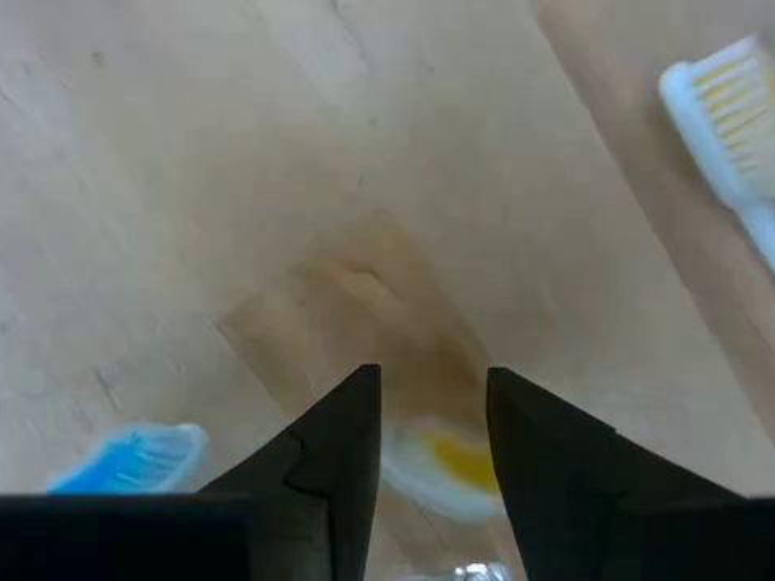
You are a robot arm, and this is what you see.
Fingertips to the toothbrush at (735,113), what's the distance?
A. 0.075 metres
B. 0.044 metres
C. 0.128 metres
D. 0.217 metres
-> A. 0.075 metres
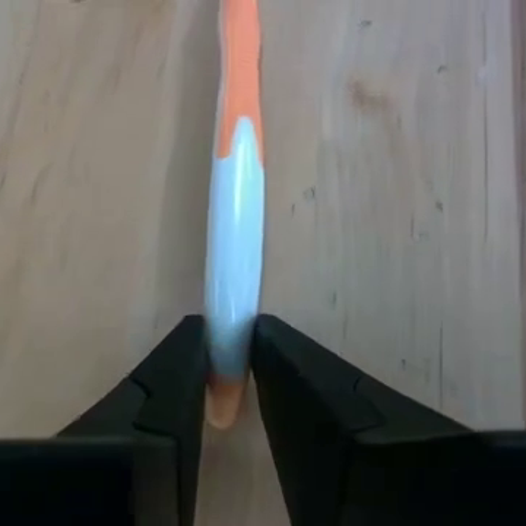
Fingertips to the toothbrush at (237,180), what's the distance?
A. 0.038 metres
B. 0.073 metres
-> A. 0.038 metres
